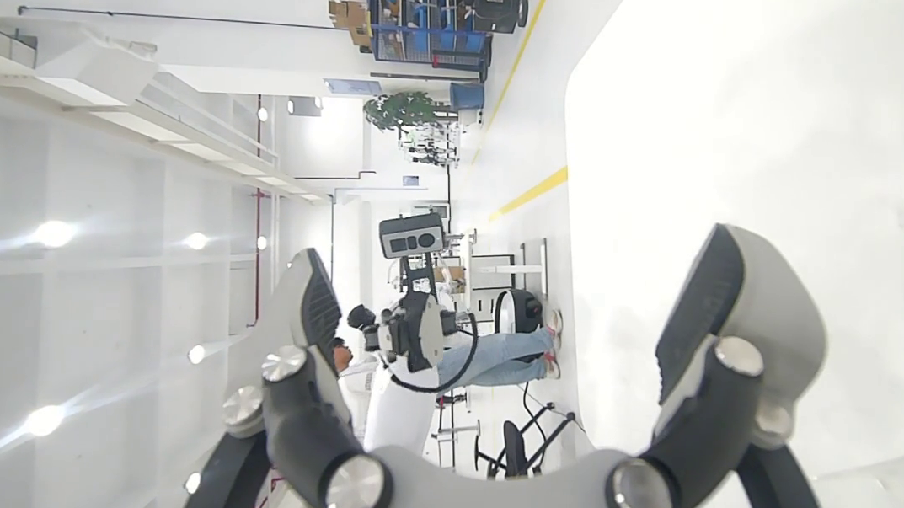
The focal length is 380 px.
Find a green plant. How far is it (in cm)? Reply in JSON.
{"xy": [404, 109], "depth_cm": 561.0}
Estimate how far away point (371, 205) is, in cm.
709.0
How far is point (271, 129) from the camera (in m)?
6.831
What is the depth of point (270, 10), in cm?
469.4
